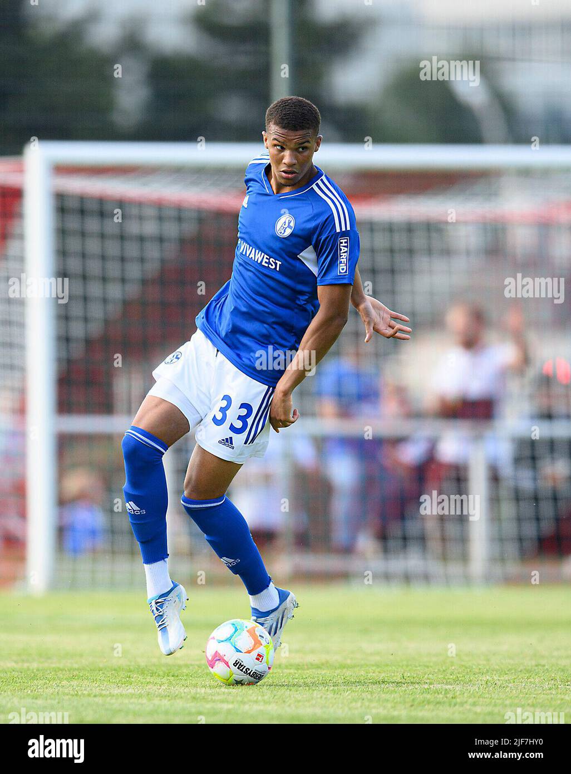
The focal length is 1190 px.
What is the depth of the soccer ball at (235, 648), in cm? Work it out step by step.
Endpoints: (204, 652), (274, 652)
Real size: about 28.6 cm
Size in the image = 274 - 204 = 70 px
Distance from the camera = focal length * real size / size in the image = 1190 * 28.6 / 70 = 486.2 cm
